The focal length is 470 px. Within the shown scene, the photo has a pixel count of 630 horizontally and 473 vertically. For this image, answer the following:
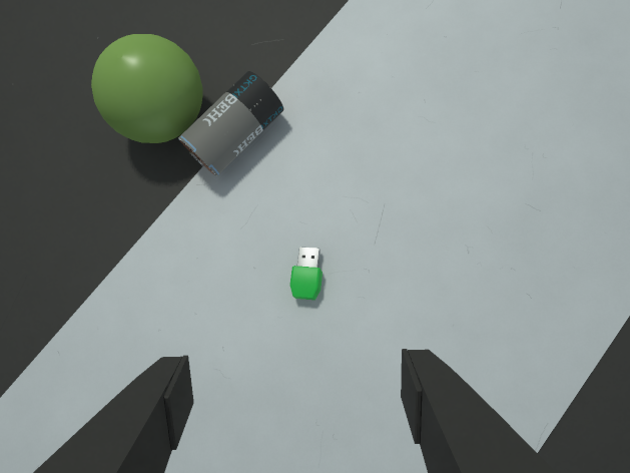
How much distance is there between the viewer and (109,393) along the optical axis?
27.5cm

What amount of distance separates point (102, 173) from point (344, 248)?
0.178 m

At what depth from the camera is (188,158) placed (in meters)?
0.316

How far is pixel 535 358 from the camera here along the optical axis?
24.3 cm

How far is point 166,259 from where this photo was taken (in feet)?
0.967

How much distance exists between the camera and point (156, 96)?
0.269 m

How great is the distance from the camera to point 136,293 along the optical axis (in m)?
0.291

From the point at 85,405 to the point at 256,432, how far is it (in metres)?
0.105

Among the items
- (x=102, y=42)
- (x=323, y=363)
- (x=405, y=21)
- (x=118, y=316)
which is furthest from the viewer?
(x=102, y=42)

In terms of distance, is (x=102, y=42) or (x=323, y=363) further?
(x=102, y=42)

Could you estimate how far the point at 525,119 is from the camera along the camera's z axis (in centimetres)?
28.2

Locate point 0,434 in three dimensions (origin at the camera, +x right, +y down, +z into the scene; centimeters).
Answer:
(-18.6, 11.7, 27.9)

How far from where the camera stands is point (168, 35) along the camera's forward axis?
13.86 inches

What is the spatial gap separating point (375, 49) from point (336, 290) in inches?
6.46

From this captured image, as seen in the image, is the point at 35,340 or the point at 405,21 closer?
the point at 35,340

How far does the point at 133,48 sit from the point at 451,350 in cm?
24.2

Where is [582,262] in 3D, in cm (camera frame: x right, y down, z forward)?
(14.0, 1.3, 25.3)
